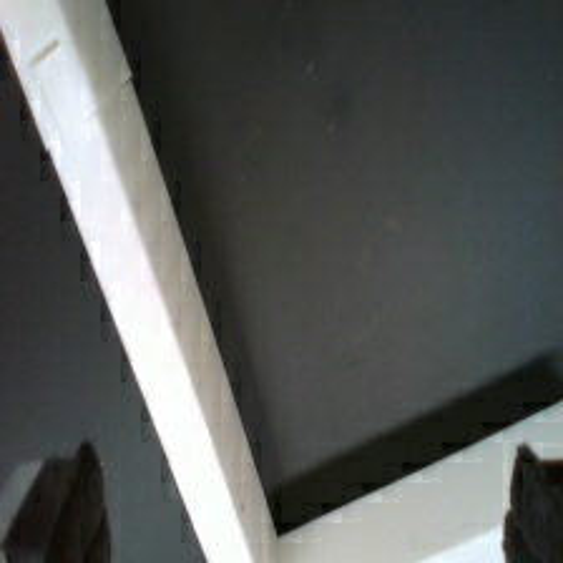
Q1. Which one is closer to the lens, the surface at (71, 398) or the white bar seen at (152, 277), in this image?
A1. The white bar seen at (152, 277)

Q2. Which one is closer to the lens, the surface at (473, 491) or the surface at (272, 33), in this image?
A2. The surface at (272, 33)

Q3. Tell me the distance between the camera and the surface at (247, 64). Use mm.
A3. 156 millimetres

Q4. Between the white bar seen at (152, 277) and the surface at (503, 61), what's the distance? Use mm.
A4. 141 millimetres

